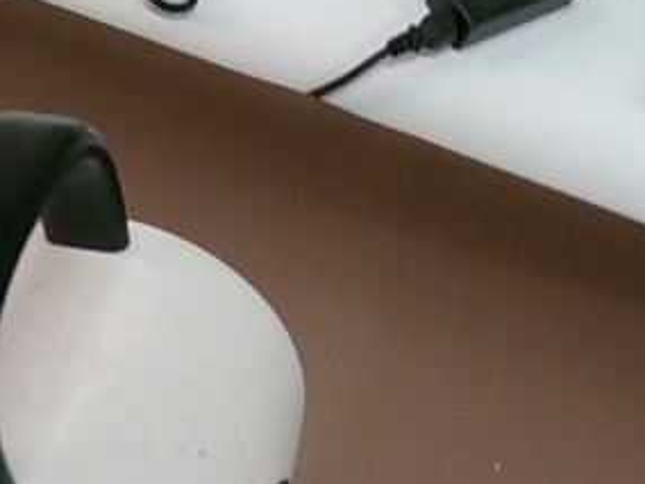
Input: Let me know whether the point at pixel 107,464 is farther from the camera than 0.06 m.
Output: yes
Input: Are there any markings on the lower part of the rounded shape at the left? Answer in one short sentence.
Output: It is mostly plain, with a couple of tiny dark specks near the bottom.
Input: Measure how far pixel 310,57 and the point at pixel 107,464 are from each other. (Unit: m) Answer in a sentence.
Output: The 3D distance between pixel 310,57 and the point at pixel 107,464 comes to 0.502 m.
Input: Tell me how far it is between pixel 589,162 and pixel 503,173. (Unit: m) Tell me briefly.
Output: From pixel 589,162 to pixel 503,173 it is 0.079 m.
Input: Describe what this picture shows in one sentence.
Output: A smooth white rounded object with a black curved band on it is at the left over a brown surface, with a black cable and a dark box-like object on a white area at the top.
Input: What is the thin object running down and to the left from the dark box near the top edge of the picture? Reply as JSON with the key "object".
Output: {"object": "black cable"}
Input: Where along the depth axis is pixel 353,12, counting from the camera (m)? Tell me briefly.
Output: Pixel 353,12 has a depth from the camera of 0.629 m.
